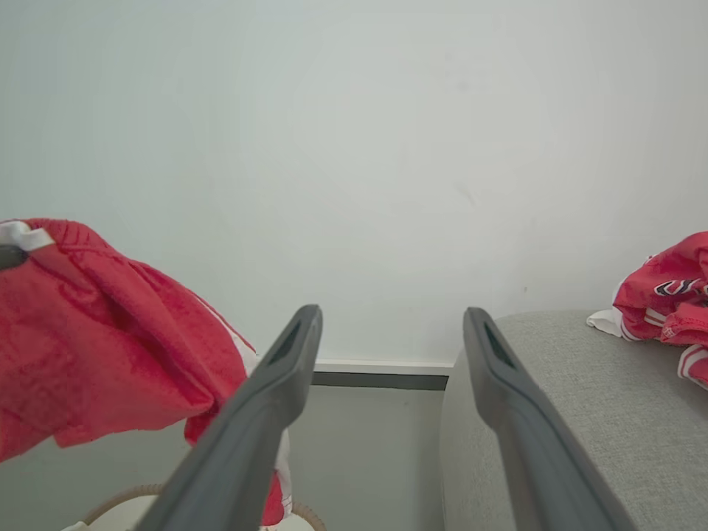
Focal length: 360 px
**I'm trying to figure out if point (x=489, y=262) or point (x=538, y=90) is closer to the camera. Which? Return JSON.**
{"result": "point (x=538, y=90)"}

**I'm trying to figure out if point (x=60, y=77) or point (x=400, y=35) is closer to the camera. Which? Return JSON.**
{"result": "point (x=400, y=35)"}

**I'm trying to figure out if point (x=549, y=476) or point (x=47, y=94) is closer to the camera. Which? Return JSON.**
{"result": "point (x=549, y=476)"}

